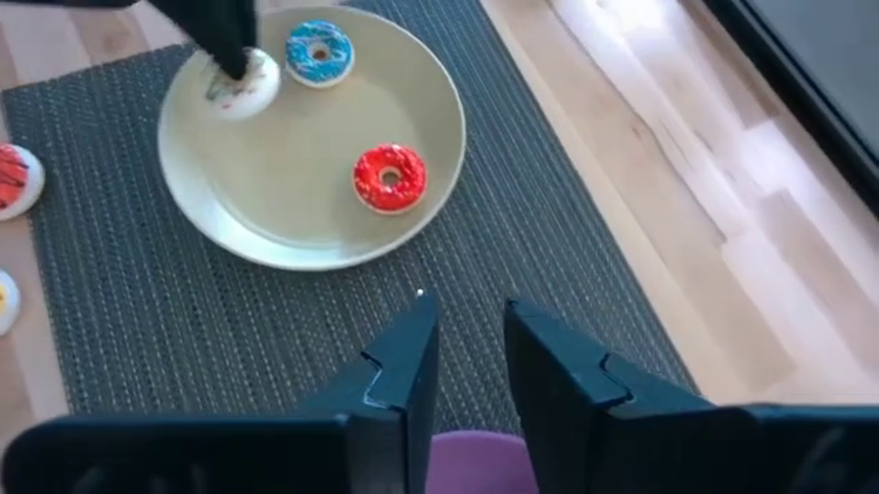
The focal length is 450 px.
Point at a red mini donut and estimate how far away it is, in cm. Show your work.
Pixel: (392, 162)
Opposite edges: (353, 179), (426, 179)
Size in pixels = 426 − 353 = 73 px
Physical size ≈ 4.7 cm
Distance from the camera = focal length × physical size / size in pixels = 450 × 4.7 / 73 = 29.0 cm
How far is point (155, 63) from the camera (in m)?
0.33
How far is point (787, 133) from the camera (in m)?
0.37
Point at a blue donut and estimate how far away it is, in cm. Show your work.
Pixel: (319, 43)
Opposite edges: (286, 53), (353, 53)
Size in pixels = 353 − 286 = 67 px
Physical size ≈ 4.7 cm
Distance from the camera = focal length × physical size / size in pixels = 450 × 4.7 / 67 = 31.6 cm
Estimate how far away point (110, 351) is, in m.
0.27
